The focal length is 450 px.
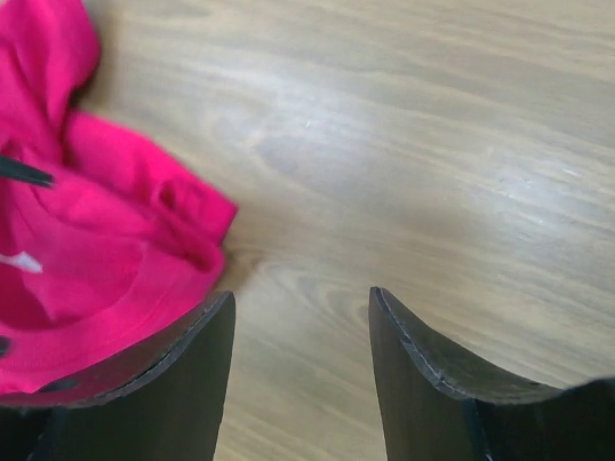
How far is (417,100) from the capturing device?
246 mm

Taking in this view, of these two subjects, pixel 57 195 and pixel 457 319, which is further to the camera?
pixel 57 195

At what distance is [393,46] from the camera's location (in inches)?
9.80

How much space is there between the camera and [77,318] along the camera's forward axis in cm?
25.4

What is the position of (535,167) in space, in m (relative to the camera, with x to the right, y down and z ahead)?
(0.117, -0.032, 0.228)

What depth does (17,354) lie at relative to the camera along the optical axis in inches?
9.65

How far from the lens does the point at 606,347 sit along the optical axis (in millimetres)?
220

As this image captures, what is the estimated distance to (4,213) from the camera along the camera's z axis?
0.936 ft

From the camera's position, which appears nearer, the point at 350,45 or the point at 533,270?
the point at 533,270

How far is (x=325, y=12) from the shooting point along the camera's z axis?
0.261m

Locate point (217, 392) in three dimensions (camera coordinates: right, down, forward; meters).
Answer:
(-0.024, 0.043, 0.119)

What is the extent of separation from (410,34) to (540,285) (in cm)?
15.0

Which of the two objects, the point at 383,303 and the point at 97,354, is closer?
the point at 383,303

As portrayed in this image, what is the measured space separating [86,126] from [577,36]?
0.979 ft

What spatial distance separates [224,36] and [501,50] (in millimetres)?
162

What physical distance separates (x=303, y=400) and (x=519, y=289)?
0.462 ft

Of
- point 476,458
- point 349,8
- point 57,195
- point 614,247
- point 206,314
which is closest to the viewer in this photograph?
point 476,458

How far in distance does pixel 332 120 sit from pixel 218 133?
7.3 cm

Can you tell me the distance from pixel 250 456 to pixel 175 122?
0.221 meters

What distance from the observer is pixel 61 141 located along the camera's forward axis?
0.309m

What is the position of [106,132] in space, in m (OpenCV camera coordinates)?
(-0.134, -0.066, 0.305)

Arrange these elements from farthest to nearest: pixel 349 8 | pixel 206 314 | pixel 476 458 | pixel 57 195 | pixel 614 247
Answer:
pixel 57 195
pixel 349 8
pixel 614 247
pixel 206 314
pixel 476 458

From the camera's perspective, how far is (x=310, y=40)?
264 mm
